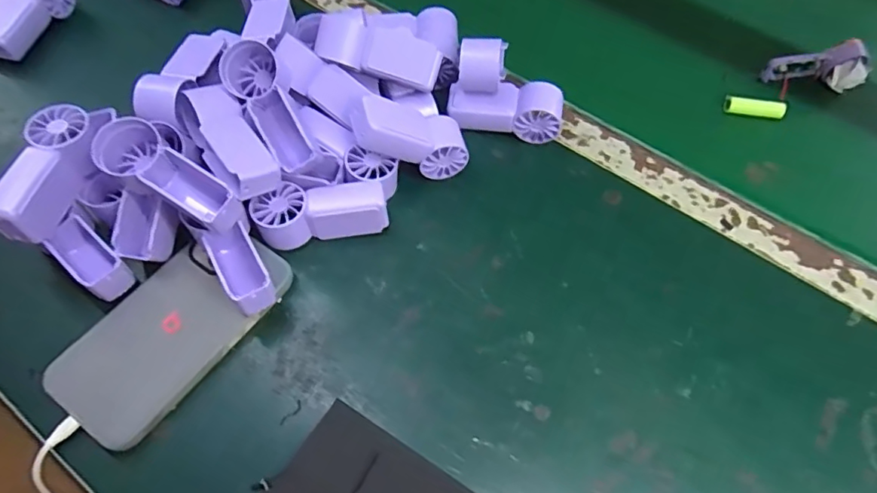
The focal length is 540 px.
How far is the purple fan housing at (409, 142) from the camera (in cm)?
41.3
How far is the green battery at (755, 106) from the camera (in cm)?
50.1
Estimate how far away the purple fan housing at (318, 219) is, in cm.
39.5
